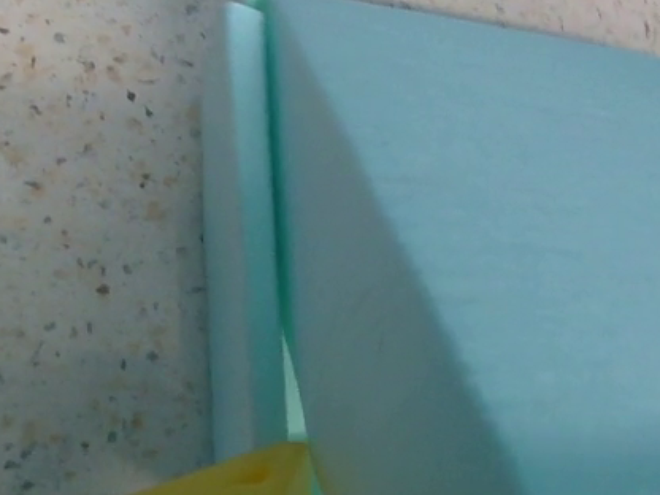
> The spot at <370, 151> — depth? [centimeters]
~9.7 cm
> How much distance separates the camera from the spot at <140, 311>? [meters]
~0.135 m
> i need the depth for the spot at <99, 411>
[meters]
~0.128 m
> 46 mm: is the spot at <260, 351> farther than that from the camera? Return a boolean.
true
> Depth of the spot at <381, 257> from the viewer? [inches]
~3.4 in
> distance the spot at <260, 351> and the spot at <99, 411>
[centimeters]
~4.2 cm
